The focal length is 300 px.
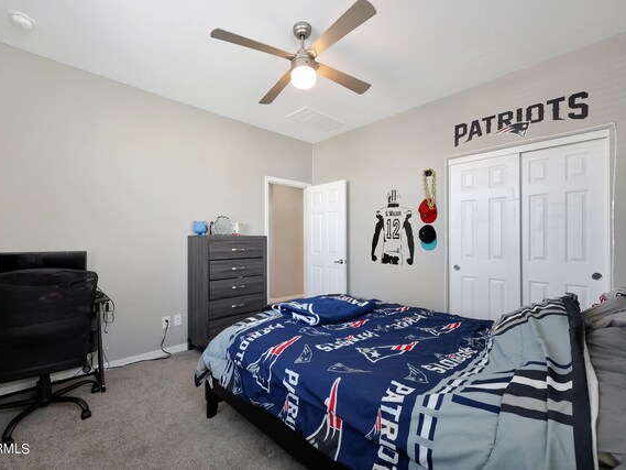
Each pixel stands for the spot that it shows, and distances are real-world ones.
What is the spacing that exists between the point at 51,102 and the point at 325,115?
268 cm

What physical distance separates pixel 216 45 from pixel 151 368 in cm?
288

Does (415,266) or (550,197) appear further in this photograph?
(415,266)

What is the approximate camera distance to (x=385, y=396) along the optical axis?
1.13 meters

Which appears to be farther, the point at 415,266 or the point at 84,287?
the point at 415,266

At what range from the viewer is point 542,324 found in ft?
4.33

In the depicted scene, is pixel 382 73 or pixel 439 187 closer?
pixel 382 73

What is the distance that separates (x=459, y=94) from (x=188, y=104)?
2924 millimetres

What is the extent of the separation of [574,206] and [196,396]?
11.2ft

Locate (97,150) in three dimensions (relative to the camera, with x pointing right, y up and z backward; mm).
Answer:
(-2016, 789, -2763)

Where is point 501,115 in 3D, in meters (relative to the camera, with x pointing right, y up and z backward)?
(1.78, 1.14, -2.96)

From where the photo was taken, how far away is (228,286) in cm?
329

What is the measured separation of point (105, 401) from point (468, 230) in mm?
3538

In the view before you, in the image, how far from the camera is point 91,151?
8.96 feet

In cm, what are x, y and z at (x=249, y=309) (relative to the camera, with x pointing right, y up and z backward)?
(-74, -86, -348)

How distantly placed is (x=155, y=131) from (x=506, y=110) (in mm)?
3481

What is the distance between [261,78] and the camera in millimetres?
2878

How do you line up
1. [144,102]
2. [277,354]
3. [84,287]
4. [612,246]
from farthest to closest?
[144,102] > [612,246] > [84,287] > [277,354]

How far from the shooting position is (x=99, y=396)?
228 centimetres

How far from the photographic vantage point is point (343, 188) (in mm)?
4174

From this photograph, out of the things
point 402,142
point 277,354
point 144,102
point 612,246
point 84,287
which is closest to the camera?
point 277,354

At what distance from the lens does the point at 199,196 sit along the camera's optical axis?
137 inches

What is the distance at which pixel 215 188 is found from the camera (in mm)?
3632
